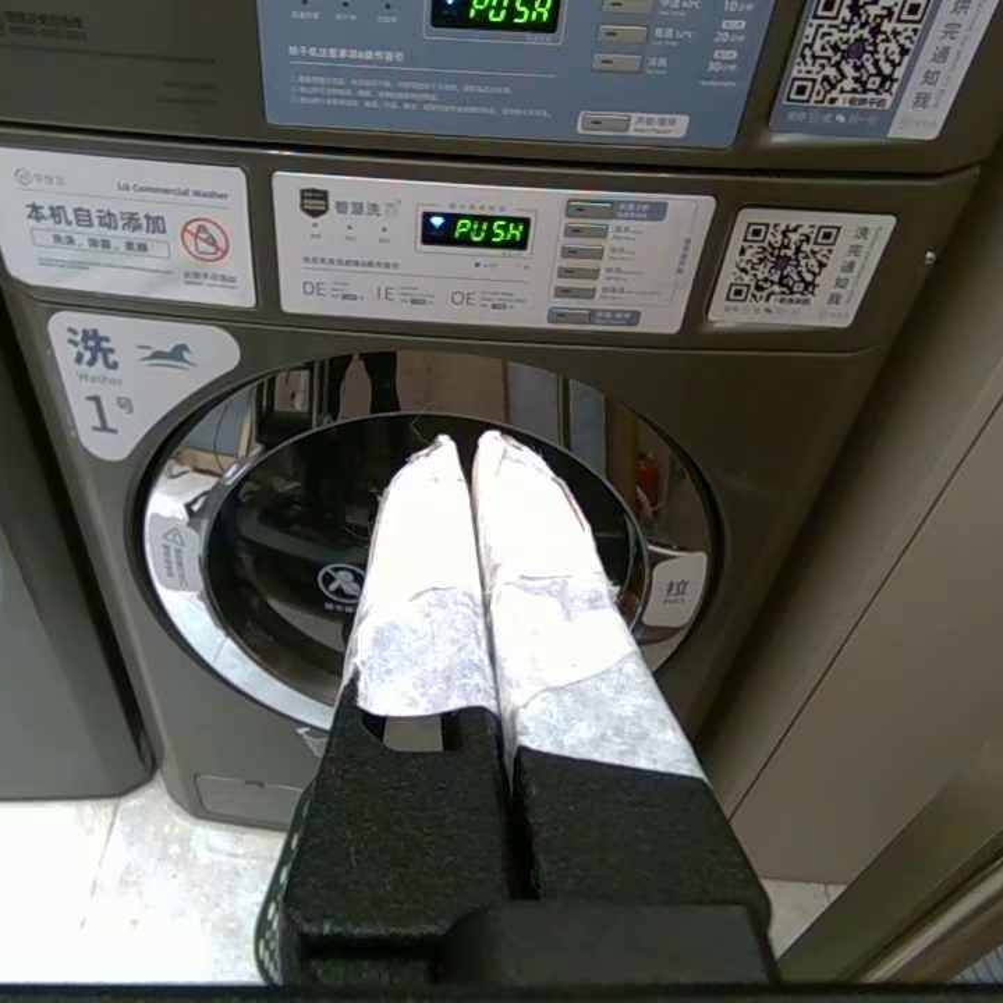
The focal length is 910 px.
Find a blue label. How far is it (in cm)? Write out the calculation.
Pixel: (634, 78)
Edge pixels: (263, 74), (752, 74)
Apparent span = 752 − 263 = 489 px
True span ≈ 27.9 cm
Depth = focal length × true span / apparent span = 910 × 27.9 / 489 = 51.9 cm
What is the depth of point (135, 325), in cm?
66.8
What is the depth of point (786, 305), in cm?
62.5
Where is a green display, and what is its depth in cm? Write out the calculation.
Pixel: (449, 227)
Edge pixels: (421, 228), (529, 233)
Apparent span = √((529 − 421)² + (233 − 228)²) = 108 px
True span ≈ 7.0 cm
Depth = focal length × true span / apparent span = 910 × 7.0 / 108 = 59.0 cm
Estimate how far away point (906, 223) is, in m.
0.579
